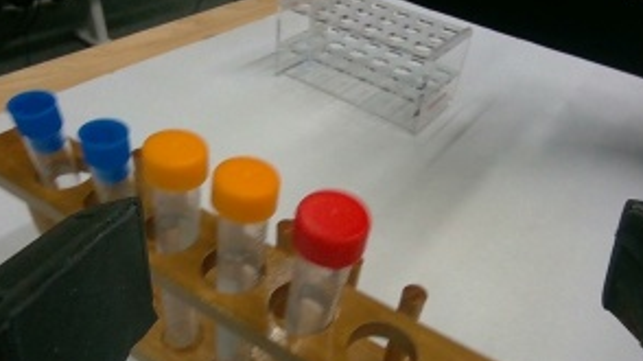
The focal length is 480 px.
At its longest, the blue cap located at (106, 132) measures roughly 2.1 cm.
